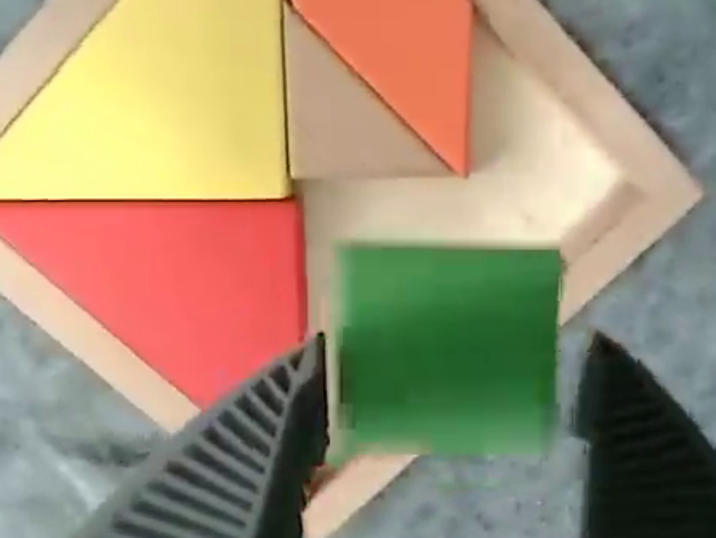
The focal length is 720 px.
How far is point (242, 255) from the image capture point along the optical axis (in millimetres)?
154

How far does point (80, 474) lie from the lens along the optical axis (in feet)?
0.591

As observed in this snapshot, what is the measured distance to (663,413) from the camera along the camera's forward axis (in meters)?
0.100

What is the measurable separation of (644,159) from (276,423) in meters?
0.094

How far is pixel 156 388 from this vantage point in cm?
16.4

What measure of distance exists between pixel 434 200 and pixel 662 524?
0.089 meters

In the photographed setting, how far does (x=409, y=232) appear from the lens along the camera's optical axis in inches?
6.23

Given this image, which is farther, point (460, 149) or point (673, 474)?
point (460, 149)

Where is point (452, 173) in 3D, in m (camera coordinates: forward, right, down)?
(0.146, 0.019, -0.019)

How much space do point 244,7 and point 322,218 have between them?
4.5 cm

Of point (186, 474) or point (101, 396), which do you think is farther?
point (101, 396)

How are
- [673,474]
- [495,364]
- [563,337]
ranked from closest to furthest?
1. [673,474]
2. [495,364]
3. [563,337]

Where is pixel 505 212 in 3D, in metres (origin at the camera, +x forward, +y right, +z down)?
(0.157, 0.032, -0.012)

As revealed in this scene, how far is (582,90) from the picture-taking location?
0.471 feet

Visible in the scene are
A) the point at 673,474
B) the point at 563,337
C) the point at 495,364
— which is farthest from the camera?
the point at 563,337

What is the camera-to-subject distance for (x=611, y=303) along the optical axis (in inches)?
6.39

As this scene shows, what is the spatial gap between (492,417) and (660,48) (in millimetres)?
87

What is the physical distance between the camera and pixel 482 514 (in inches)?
7.00

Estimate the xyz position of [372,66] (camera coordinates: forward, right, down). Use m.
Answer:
(0.143, 0.003, -0.040)

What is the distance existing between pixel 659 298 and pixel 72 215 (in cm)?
12.9

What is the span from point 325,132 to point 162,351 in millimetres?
60

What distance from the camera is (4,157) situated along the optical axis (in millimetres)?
153
